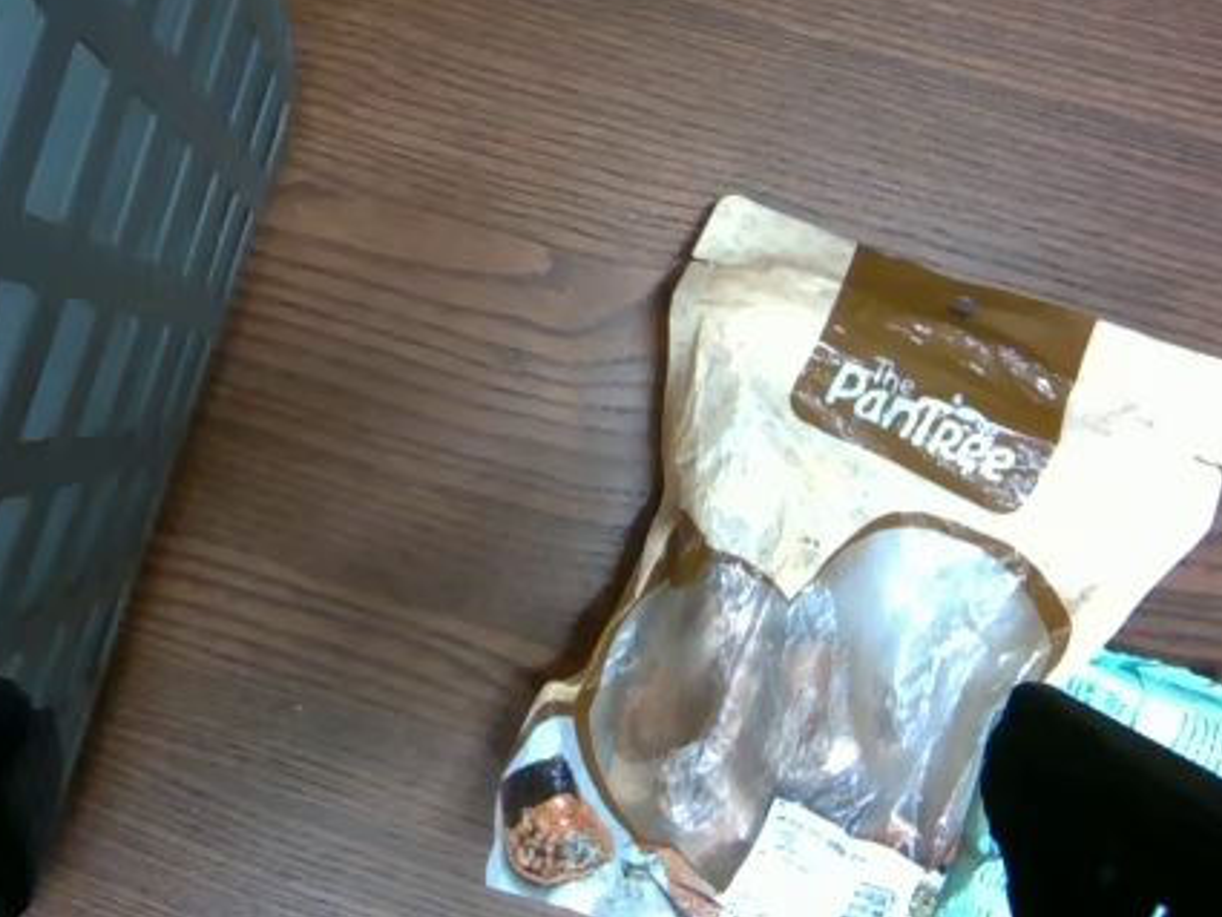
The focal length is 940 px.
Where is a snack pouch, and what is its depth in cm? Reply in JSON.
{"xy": [950, 449], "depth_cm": 25.9}
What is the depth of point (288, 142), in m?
0.31
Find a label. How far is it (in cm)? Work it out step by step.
Position in the image: (941, 369)
Edges: (829, 317), (1059, 422)
Size in pixels = sqrt((1059 - 829)^2 + (422 - 317)^2) = 253 px
Real size ≈ 6.9 cm
Depth = focal length * real size / size in pixels = 940 * 6.9 / 253 = 25.6 cm
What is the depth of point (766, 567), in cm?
25.9
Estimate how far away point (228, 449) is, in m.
0.30
